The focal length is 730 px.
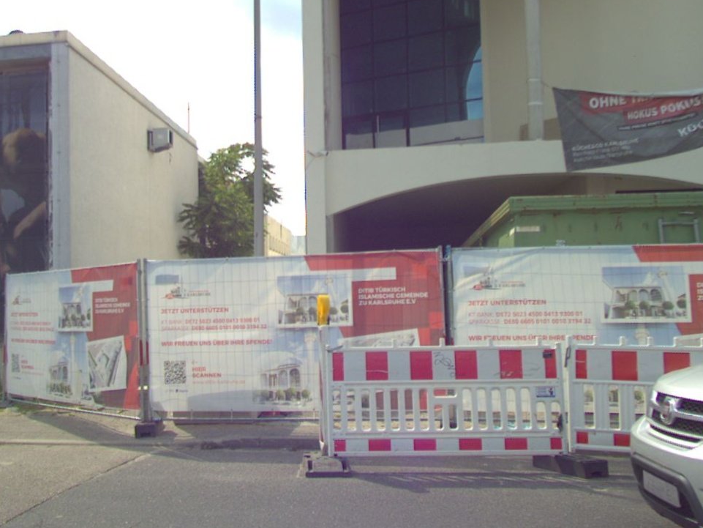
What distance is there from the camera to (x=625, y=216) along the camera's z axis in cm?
1001

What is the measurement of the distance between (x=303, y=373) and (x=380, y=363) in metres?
1.78

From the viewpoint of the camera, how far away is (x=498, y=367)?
6.73 metres

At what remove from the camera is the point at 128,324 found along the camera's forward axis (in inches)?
335

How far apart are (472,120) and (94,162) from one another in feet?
34.1

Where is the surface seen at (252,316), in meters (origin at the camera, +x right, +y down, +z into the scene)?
(-1.13, 0.59, 8.28)

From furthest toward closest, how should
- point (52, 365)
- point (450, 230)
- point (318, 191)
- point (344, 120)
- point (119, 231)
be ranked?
point (450, 230) > point (344, 120) > point (119, 231) > point (318, 191) > point (52, 365)

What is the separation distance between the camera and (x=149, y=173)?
21297mm

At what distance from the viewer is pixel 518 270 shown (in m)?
8.17

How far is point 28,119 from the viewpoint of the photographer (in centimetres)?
1587

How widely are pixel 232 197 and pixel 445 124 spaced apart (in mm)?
7571

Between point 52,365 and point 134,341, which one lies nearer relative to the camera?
point 134,341

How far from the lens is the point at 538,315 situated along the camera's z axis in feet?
26.4

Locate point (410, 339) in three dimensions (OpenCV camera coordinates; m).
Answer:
(0.62, 0.80, 8.14)

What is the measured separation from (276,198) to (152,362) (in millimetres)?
20650

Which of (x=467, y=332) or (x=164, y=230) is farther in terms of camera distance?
(x=164, y=230)

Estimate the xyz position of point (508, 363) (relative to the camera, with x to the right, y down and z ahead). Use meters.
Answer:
(1.37, 0.86, 6.74)

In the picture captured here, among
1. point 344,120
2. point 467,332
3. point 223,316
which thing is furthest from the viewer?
point 344,120

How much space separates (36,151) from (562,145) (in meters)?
11.4

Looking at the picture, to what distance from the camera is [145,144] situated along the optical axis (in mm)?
20907

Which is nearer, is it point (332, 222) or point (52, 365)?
point (52, 365)

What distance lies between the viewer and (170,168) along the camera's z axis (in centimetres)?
2354

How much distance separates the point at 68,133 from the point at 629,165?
11760 mm
